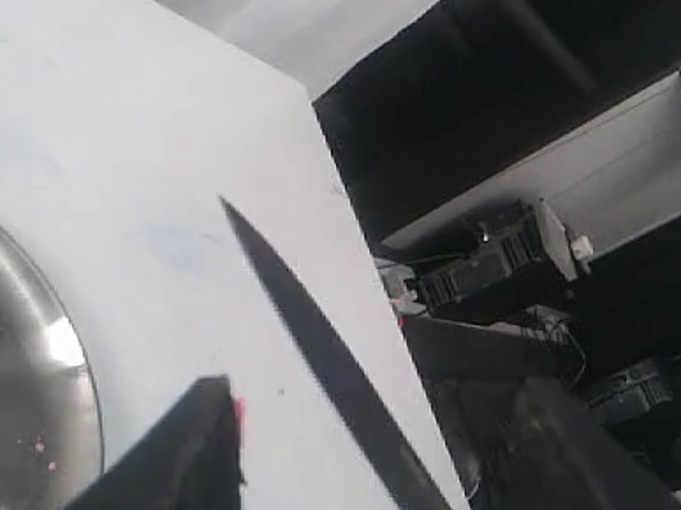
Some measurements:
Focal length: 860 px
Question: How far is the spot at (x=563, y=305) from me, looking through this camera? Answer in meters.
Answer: It's about 3.615 meters away.

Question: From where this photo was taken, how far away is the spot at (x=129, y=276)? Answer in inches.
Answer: About 22.8 inches from the camera.

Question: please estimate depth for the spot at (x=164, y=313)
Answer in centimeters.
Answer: Maybe 58.8 centimeters.

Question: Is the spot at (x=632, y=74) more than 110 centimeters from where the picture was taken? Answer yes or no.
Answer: yes

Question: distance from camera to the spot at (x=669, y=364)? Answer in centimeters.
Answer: Depth: 347.7 centimeters.

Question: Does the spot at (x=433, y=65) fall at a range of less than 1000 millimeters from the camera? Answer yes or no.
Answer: no

